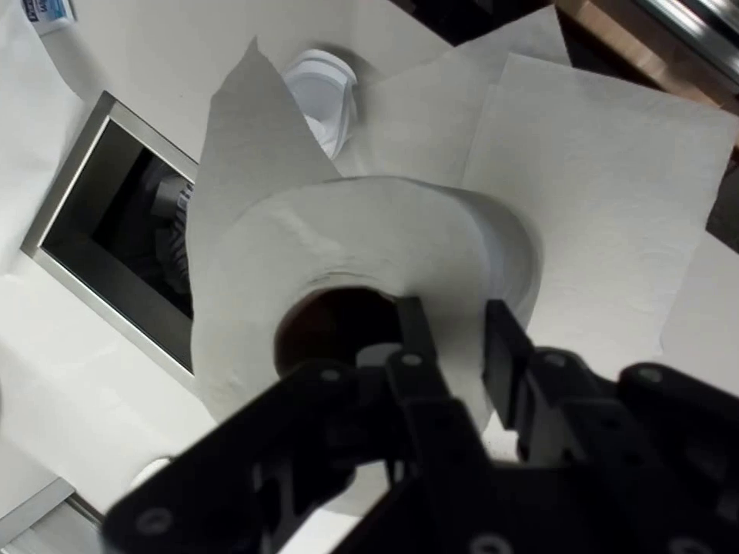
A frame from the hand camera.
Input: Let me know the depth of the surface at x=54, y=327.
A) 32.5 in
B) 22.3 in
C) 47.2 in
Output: B)
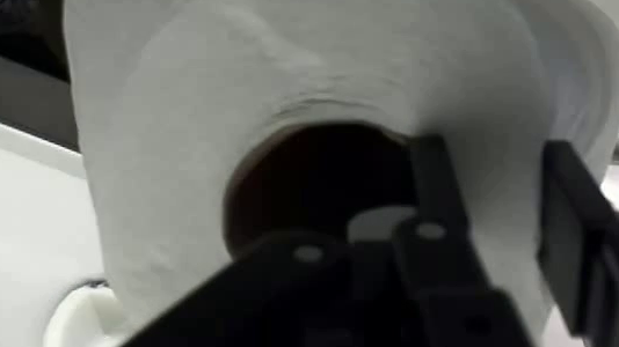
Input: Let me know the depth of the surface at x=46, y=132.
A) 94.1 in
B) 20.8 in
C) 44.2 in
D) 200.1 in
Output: B)
